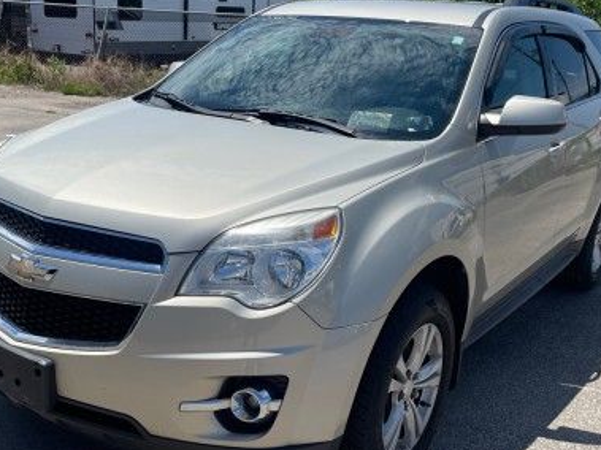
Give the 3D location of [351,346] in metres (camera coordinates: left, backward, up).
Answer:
(-0.16, -2.90, -0.40)

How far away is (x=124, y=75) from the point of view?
16951 millimetres

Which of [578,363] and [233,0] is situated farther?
[233,0]

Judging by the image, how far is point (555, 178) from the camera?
4770 millimetres

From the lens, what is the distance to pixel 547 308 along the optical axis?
19.3ft

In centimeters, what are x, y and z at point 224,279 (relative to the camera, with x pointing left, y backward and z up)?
(24, -281, -17)

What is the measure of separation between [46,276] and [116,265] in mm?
270

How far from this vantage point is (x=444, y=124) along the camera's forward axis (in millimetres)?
3791

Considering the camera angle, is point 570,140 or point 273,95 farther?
point 570,140

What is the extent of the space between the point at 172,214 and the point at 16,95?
45.5ft

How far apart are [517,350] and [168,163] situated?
2.63m

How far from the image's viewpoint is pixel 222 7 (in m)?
26.3

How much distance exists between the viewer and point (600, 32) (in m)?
6.27

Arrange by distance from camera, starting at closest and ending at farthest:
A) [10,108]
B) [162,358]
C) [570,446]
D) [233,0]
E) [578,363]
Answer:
[162,358] → [570,446] → [578,363] → [10,108] → [233,0]

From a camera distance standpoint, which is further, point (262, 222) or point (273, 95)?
point (273, 95)

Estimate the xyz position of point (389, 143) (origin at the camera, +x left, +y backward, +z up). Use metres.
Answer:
(-0.35, -3.59, 0.33)

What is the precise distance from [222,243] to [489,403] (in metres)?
2.05

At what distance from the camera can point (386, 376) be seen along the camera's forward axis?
10.1ft

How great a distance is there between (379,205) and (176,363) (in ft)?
3.02

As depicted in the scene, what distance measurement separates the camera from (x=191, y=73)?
182 inches

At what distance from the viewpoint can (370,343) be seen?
118 inches

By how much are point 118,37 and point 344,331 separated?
809 inches

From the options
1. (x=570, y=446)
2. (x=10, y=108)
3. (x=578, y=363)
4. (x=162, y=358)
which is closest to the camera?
(x=162, y=358)
